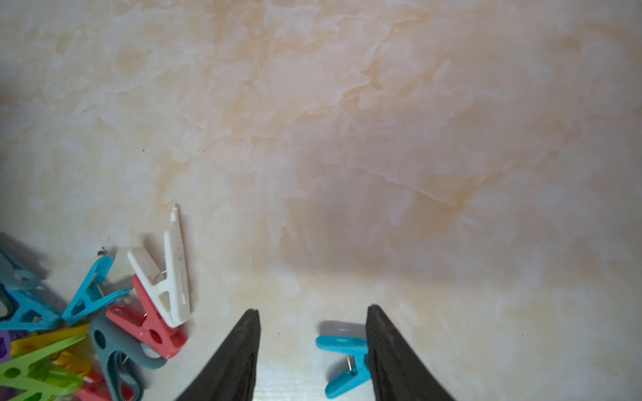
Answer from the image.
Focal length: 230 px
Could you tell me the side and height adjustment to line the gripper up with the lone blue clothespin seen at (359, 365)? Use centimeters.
About 2.6cm right and 5.6cm down.

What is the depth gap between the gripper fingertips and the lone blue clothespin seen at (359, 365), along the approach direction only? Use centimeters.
Approx. 1.5cm.

